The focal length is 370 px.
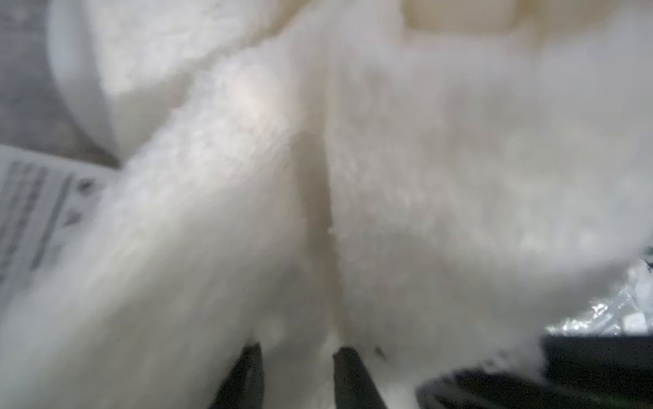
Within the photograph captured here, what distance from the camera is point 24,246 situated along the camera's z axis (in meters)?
0.076

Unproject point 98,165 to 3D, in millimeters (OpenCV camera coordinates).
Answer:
(-54, -9, 83)

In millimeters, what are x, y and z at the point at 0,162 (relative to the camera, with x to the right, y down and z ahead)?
(-69, -8, 72)

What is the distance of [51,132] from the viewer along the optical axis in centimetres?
7.7

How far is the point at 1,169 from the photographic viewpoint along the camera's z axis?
7.2 cm

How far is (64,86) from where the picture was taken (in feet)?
0.254

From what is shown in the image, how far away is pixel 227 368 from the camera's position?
92 millimetres

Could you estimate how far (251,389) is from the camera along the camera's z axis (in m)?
0.085

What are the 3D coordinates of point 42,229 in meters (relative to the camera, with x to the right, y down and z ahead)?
(-0.063, 0.005, 0.078)

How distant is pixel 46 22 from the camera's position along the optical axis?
75 mm

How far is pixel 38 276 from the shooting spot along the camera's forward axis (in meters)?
0.078

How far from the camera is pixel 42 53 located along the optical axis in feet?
0.246
